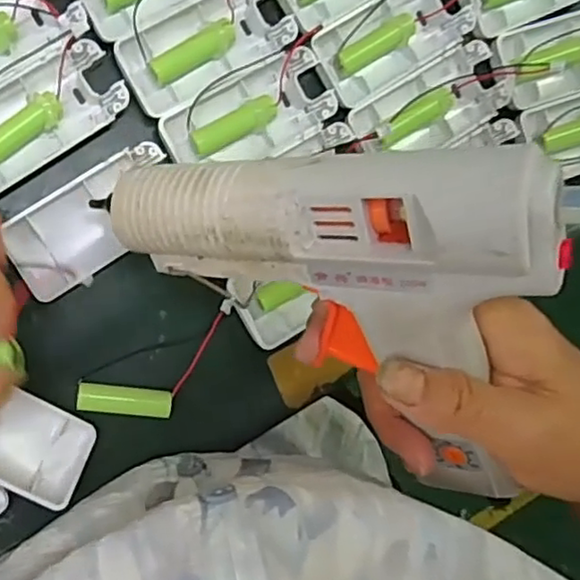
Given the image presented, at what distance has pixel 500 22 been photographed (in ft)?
1.287

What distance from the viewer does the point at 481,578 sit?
26.1cm

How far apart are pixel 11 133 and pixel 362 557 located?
0.807ft

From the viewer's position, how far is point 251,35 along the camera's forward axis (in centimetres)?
35.0

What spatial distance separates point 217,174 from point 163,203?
0.089ft

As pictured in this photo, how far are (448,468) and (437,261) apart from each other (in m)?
0.121

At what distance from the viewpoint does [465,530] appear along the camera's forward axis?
27.1 cm

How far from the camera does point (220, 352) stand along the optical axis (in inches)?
13.88

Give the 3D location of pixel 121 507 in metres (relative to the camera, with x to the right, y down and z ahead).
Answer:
(-0.079, 0.101, 0.289)

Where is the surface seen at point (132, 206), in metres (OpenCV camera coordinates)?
(-0.069, -0.036, 0.267)

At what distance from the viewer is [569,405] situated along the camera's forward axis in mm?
259

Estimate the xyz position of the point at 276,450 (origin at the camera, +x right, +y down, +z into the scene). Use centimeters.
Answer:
(-1.2, 9.9, 40.3)

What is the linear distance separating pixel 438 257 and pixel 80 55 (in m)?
0.211

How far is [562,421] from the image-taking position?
25.5cm

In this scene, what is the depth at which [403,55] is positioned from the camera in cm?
37.6

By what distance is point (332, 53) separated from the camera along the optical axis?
361 mm
